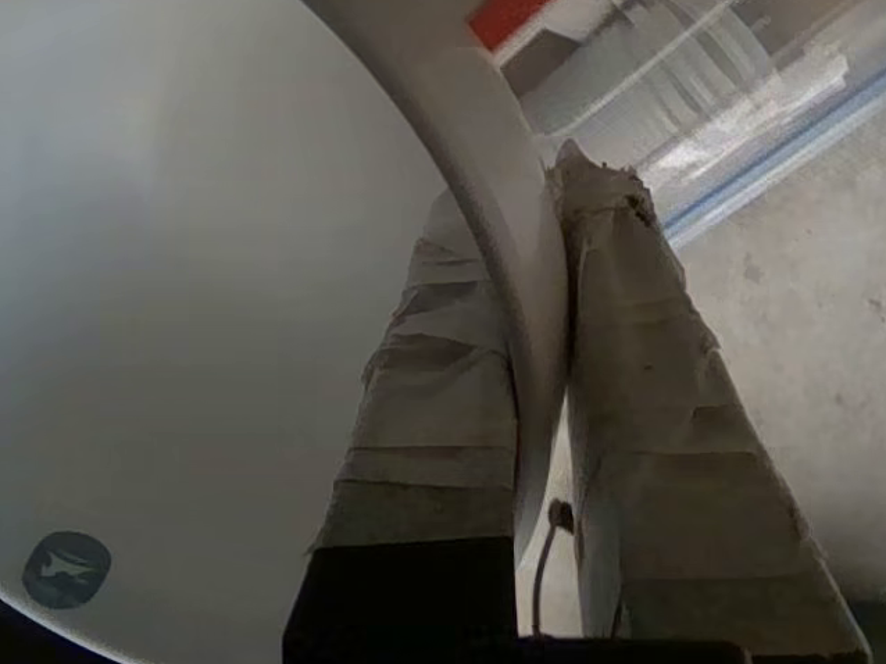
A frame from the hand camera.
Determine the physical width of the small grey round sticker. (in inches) 0.4 inches
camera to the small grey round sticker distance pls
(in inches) 5.2 inches
